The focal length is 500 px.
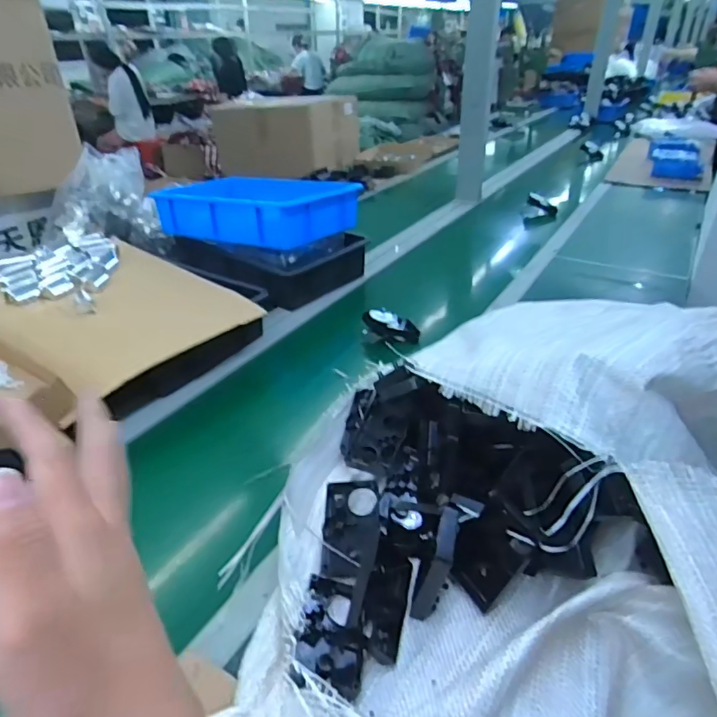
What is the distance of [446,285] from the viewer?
173.0 centimetres

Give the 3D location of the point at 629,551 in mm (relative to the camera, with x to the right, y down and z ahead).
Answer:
(290, 206, 538)

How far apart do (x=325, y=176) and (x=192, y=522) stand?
1.318 meters

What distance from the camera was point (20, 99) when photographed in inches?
40.26

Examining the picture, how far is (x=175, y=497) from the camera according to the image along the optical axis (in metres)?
0.865

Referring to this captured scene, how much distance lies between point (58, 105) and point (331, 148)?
3.666 feet

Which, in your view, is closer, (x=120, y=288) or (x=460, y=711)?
(x=460, y=711)

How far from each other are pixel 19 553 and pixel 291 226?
0.841 meters

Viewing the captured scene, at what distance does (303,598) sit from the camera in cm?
45.4

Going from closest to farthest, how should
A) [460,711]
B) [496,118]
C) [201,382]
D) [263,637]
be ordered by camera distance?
1. [460,711]
2. [263,637]
3. [201,382]
4. [496,118]

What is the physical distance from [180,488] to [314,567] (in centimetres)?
44.5

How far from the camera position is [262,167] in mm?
2045

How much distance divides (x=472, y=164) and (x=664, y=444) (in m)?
1.272

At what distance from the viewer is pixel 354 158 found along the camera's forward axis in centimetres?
206.4

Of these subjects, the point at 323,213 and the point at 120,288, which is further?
the point at 323,213

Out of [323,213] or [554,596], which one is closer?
[554,596]

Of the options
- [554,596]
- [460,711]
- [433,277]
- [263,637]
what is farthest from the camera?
[433,277]

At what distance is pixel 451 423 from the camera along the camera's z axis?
57.2 cm

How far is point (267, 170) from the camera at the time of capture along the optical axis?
204.5cm

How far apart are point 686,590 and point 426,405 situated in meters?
0.313

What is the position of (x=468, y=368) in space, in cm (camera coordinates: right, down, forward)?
(13.3, 1.2, 61.3)

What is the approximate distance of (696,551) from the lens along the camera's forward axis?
0.421m

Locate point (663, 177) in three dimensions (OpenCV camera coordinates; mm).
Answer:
(1031, -610, 1704)
